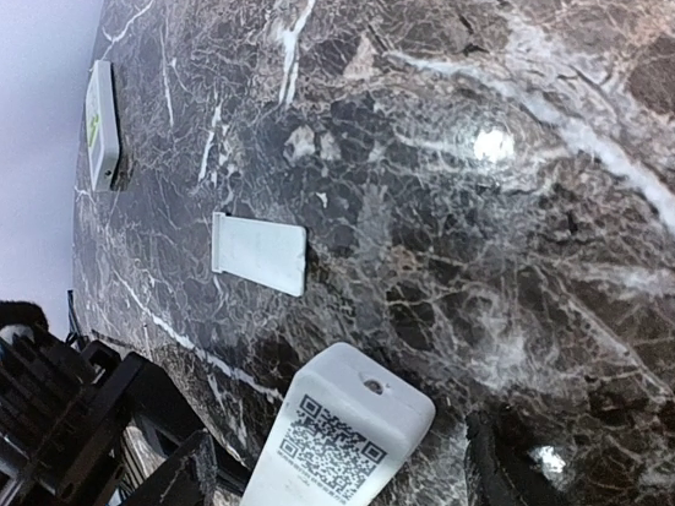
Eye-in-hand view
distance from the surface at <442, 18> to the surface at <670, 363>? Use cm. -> 9.8 cm
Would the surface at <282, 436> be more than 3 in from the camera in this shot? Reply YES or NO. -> YES
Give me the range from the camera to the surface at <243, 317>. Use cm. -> 17.3 cm
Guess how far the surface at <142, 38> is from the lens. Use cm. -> 27.7 cm
